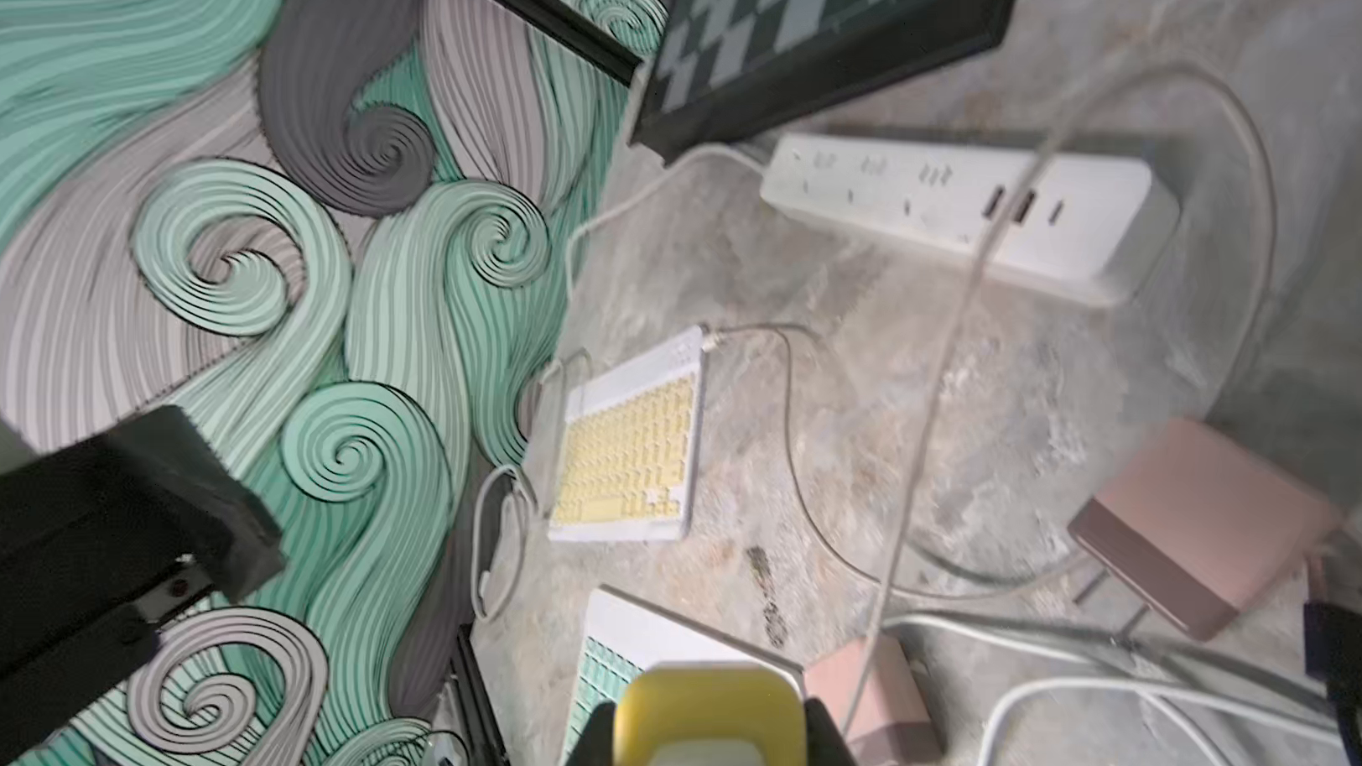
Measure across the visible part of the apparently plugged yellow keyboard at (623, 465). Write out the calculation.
Actual size ≈ 14.9 cm
Edge pixels: (617, 540), (634, 358)
Size in the image = √((634 - 617)² + (540 - 358)²) = 183 px
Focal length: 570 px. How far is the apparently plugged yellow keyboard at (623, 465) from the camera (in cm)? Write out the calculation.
Distance from the camera = focal length × actual size / size in the image = 570 × 14.9 / 183 = 46.4 cm
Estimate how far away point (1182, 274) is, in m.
0.186
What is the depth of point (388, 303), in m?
0.668
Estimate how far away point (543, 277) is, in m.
0.753
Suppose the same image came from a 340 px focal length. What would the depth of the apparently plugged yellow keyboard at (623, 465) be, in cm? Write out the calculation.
Distance from the camera = focal length × actual size / size in the image = 340 × 14.9 / 183 = 27.7 cm
